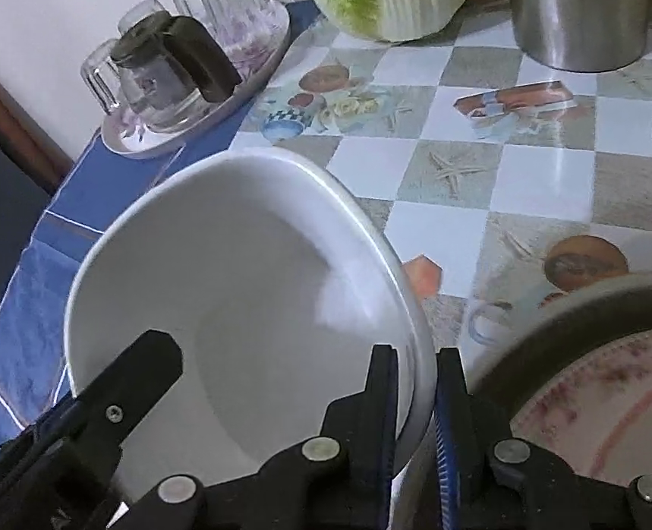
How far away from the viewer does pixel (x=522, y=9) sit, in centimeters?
approximately 31.1 centimeters
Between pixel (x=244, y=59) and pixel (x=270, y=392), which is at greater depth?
pixel (x=244, y=59)
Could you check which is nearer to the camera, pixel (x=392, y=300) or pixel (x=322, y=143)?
pixel (x=392, y=300)
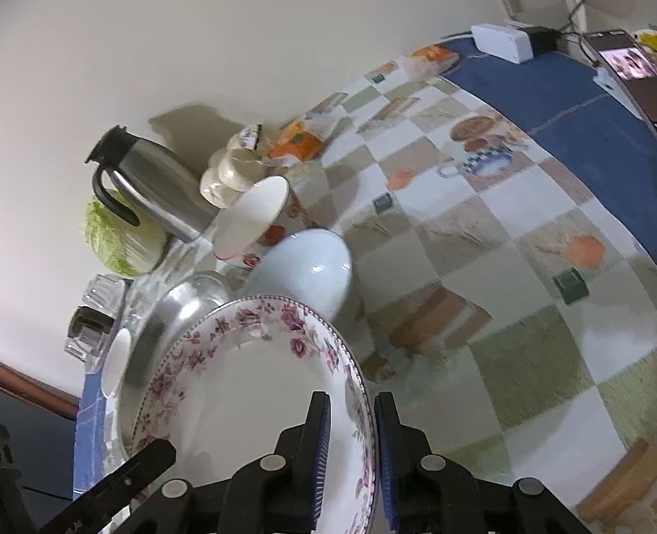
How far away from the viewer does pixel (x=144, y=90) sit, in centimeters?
approximately 48.4 centimeters
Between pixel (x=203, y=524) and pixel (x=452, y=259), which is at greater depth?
pixel (x=452, y=259)
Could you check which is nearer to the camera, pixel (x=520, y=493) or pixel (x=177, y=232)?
pixel (x=520, y=493)
